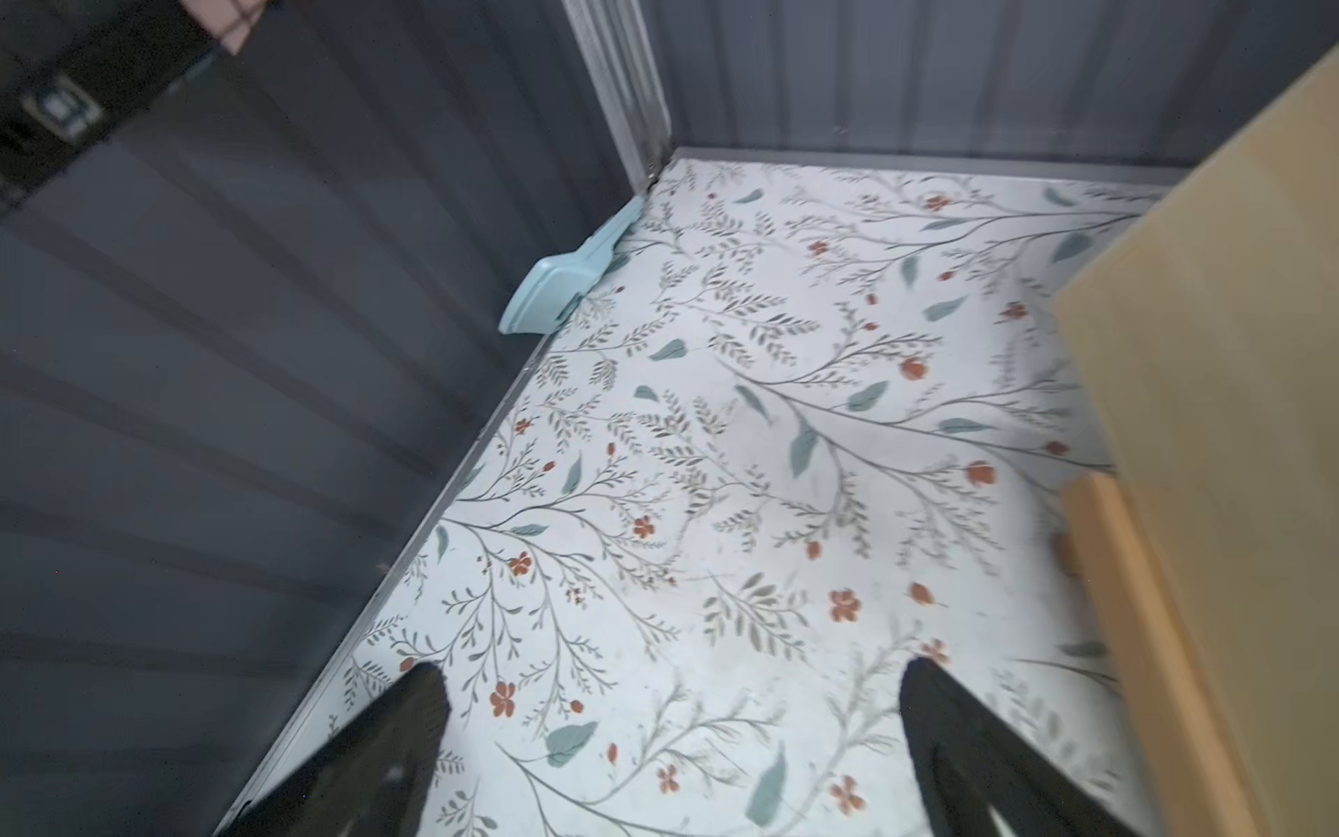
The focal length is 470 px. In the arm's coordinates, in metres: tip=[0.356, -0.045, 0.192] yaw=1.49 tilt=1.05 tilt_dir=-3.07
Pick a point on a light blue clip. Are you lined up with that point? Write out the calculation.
Light blue clip: pixel (566, 290)
Going straight down, the gripper lands at: (758, 712)
Gap right in the picture ≈ -0.128 m
Gap up in the picture ≈ 0.291 m
Picture right, in the arm's axes = (cos(yaw), sin(yaw)) = (cos(1.49), sin(1.49)) = (0.081, 0.997)
Picture up, in the arm's axes = (-sin(yaw), cos(yaw)) = (-0.997, 0.081)
Move = gap right × picture right + gap up × picture up = -0.128 × (0.081, 0.997) + 0.291 × (-0.997, 0.081) = (-0.300, -0.104) m
Goal = tip + move = (0.356, -0.045) + (-0.300, -0.104) = (0.056, -0.149) m
Distance to move = √((-0.300)² + (-0.104)²) = 0.318 m
Lined up (within 0.02 m)? 0.318 ≥ 0.02, so no
